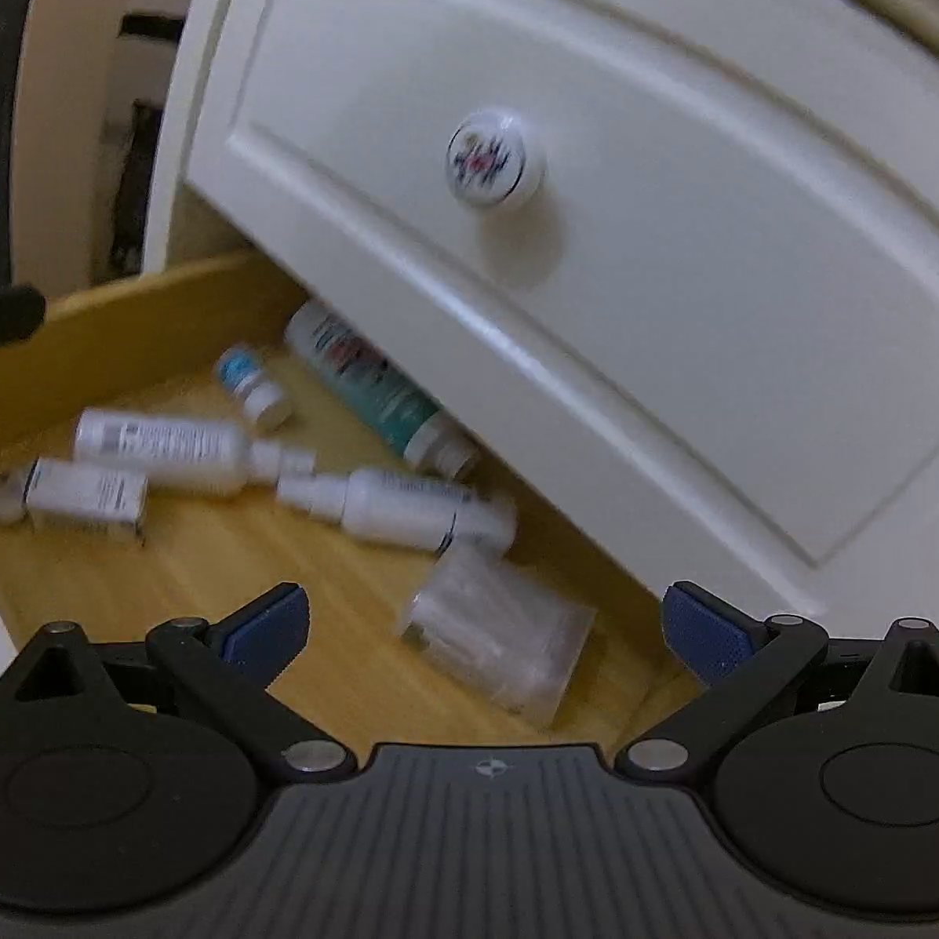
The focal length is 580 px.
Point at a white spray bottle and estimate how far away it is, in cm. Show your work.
Position in the image: (403, 507)
Endpoints: (274, 486), (515, 533)
Size in pixels = sqrt((515 - 274)^2 + (533 - 486)^2) = 246 px
Physical size ≈ 13.2 cm
Depth = focal length * physical size / size in pixels = 580 * 13.2 / 246 = 31.1 cm
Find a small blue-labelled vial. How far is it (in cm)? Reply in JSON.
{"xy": [253, 382], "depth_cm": 32.7}
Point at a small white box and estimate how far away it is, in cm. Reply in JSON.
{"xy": [84, 500], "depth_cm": 22.8}
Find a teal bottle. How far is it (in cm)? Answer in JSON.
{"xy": [373, 390], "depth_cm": 35.0}
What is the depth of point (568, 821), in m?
0.045
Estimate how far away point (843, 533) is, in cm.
14.7
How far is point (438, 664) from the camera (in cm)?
26.4
